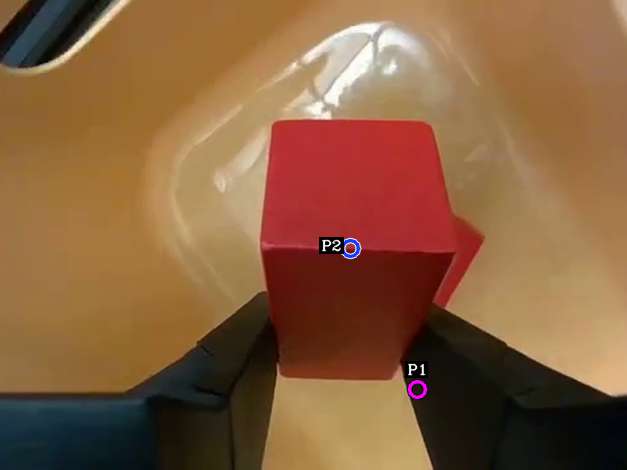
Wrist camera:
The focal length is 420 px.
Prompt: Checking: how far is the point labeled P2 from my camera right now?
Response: 6.5 cm.

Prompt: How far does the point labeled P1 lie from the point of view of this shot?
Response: 9.1 cm.

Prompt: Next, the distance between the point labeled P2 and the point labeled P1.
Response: 4.3 cm.

